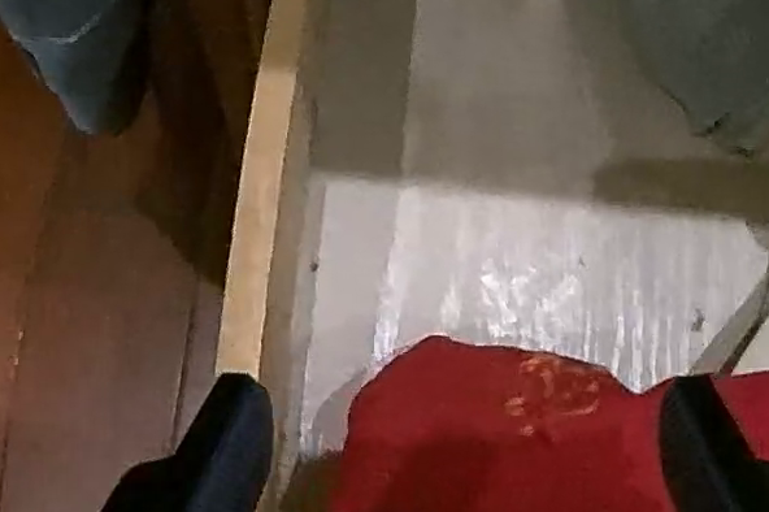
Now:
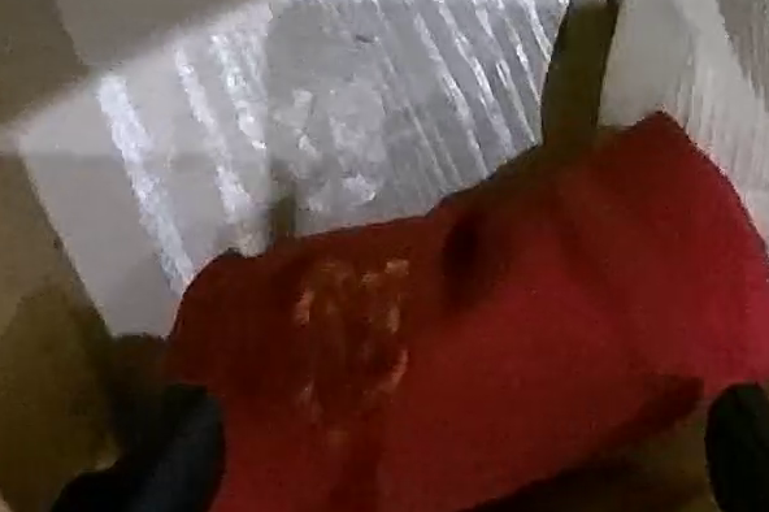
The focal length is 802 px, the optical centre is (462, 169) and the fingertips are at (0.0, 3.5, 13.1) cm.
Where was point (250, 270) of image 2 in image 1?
[454, 351]
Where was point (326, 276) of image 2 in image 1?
[495, 369]
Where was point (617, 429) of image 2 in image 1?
out of view
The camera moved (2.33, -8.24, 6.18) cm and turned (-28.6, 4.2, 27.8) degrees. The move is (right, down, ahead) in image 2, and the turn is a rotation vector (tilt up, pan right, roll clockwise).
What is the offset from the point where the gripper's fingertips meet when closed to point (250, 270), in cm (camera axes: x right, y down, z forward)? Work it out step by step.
Match in image 1: (454, 351)
Lens distortion: small
Without the rotation = (454, 351) rotated by (28.6, -4.2, -27.8) degrees = (385, -45)
Shift in y = -45 - 270 = -315 px
Pixels from centre = -45 - 169 = -214 px
Depth = (focal length * move down - pixels from centre * move ahead) / shift = (802 * (-8.24) - (-214) * 6.18) / (-315) = (-6608.48 - (-1322.52)) / (-315) = -5285.96 / (-315) = 16.8 cm
Right of the camera: about -4.6 cm
Down from the camera: about 2.2 cm
Offset = (right, down, depth) - fingertips = (-4.6, 2.2, 16.8) - (0.0, 3.5, 13.1) = (-4.6, -1.3, 3.7) cm
Between the fingers? no
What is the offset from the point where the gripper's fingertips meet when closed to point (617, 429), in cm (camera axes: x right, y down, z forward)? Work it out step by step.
Match in image 1: out of view, so can't triangulate
Depth by eye: about 13.8 cm
Right of the camera: about 2.8 cm
Down from the camera: about 4.7 cm
Offset = (right, down, depth) - fingertips = (2.8, 4.7, 13.8) - (0.0, 3.5, 13.1) = (2.8, 1.2, 0.7) cm
Between the fingers? maybe
